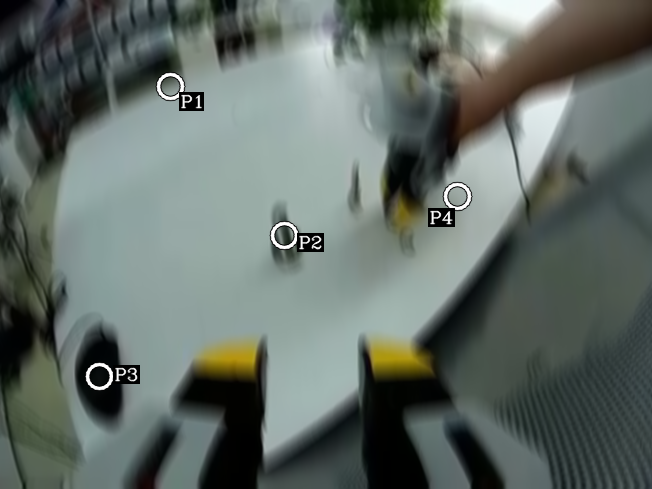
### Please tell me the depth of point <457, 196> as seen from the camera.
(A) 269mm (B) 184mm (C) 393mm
(C) 393mm

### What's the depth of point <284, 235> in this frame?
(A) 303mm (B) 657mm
(A) 303mm

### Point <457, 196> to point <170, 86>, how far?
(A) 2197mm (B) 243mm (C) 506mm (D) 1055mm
(D) 1055mm

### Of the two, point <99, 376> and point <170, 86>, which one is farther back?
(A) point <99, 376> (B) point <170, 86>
(B) point <170, 86>

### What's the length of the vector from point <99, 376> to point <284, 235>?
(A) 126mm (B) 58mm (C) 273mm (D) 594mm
(C) 273mm

